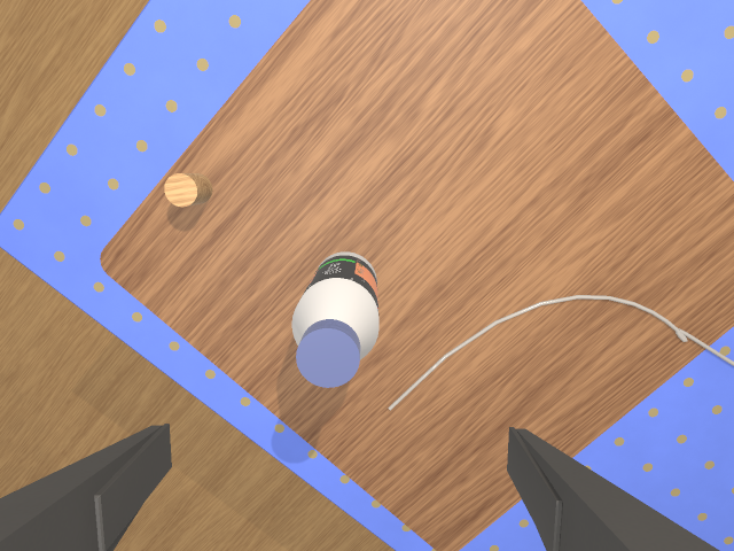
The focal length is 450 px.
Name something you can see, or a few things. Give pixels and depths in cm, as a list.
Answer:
- cylinder [187,189]: 30.7 cm
- bottle [336,319]: 22.3 cm

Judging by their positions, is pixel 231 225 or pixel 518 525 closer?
pixel 231 225

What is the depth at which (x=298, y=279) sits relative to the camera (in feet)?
1.153

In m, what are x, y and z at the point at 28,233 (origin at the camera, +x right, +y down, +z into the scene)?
(-0.263, -0.032, 0.346)

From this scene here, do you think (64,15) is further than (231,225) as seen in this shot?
Yes

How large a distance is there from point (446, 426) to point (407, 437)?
0.114 feet

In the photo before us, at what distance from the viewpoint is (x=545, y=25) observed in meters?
0.308

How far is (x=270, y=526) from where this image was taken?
1334mm

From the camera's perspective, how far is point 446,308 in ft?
1.166

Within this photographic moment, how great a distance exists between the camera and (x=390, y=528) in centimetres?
40.4

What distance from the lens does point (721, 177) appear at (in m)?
0.330

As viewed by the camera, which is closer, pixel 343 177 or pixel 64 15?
pixel 343 177

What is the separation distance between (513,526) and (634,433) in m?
0.135

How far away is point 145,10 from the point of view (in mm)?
309

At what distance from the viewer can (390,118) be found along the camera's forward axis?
32.3 cm

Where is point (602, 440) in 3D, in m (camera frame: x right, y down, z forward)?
(0.201, 0.141, 0.381)

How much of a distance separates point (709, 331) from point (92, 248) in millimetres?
493

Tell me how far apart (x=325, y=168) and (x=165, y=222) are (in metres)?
0.130
